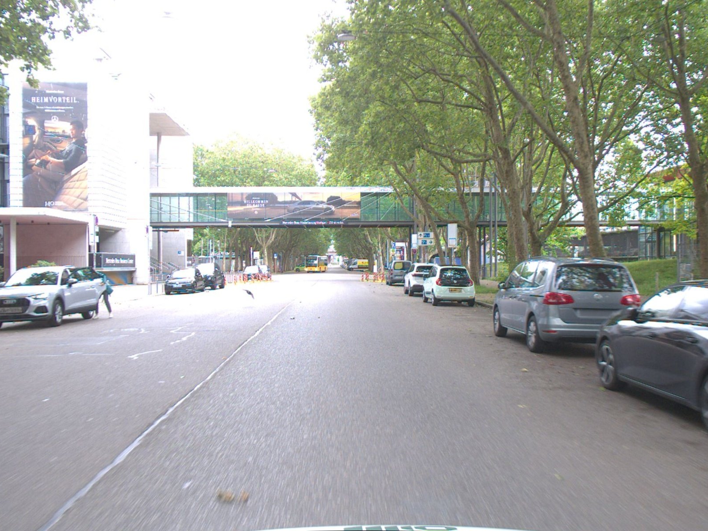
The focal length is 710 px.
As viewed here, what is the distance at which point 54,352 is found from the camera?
1295 centimetres

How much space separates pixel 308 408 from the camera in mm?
7629

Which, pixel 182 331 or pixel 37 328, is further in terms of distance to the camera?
pixel 37 328

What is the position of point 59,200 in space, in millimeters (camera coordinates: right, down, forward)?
(-20631, -4333, 50206)

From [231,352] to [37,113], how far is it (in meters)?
44.2

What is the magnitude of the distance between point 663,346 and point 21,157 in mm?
50818

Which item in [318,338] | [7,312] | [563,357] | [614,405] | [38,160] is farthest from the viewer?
[38,160]

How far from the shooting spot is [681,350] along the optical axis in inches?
289

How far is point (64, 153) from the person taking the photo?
50195 millimetres

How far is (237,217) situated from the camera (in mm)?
64355

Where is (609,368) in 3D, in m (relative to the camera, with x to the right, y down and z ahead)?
(3.33, 1.28, 9.30)

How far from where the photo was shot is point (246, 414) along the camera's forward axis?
7321 millimetres

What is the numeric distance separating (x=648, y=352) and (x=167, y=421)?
5329 mm

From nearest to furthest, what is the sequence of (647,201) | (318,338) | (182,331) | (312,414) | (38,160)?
1. (312,414)
2. (318,338)
3. (182,331)
4. (647,201)
5. (38,160)

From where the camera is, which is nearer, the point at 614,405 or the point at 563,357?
the point at 614,405

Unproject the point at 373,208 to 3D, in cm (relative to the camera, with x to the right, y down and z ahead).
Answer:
(173, -491, 6461)

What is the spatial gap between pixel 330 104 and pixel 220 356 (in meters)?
19.4

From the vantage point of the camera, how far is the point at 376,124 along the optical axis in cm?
3031

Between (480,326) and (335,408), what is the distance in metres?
11.3

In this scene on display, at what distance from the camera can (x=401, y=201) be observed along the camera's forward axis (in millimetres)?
57675

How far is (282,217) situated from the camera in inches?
2535

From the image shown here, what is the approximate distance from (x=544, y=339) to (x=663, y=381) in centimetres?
508

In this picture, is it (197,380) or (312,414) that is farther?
(197,380)
